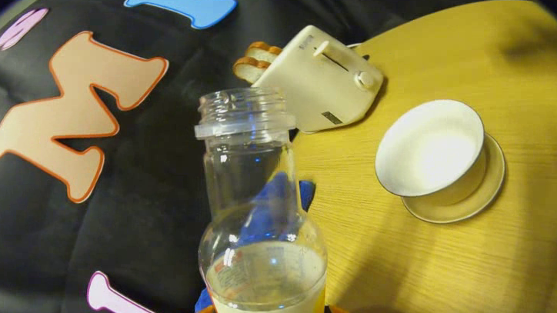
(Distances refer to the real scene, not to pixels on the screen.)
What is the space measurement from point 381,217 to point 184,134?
393 mm

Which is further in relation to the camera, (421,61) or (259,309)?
(421,61)

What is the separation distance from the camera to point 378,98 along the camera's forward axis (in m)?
0.34

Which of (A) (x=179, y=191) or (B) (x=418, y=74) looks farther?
(A) (x=179, y=191)

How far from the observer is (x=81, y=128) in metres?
0.36

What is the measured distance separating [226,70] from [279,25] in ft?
0.57

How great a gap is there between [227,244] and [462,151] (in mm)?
161

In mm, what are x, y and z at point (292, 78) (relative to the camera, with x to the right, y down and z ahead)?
(18, -115, 305)

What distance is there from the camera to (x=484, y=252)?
0.330 ft

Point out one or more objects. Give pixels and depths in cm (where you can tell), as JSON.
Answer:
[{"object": "white teacup", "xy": [432, 151], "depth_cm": 16.0}, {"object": "wooden table", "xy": [513, 273]}]

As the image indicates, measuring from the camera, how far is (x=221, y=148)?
85 mm

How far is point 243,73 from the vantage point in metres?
0.38

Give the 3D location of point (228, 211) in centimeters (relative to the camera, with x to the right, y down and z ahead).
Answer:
(-1.9, 2.3, 8.8)

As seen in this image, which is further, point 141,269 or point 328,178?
point 141,269

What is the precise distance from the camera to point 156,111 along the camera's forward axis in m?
0.43

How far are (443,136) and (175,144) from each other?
1.419 ft

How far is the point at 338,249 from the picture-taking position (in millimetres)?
213

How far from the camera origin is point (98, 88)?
1.242 ft
